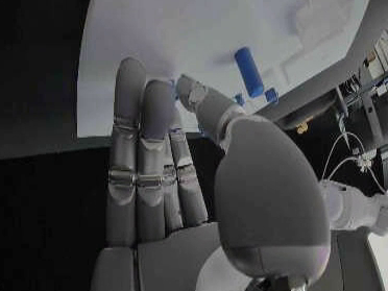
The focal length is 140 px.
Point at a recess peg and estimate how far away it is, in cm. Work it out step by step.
Location: (247, 70)
Edges: (240, 48), (258, 96)
Span in pixels = sqrt((258 - 240)^2 + (96 - 48)^2) = 51 px
Actual span ≈ 4.1 cm
Distance = focal length * actual span / span in pixels = 140 * 4.1 / 51 = 11.3 cm
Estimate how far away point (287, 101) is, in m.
0.421
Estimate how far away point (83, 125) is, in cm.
13.0
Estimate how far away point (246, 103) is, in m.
0.286
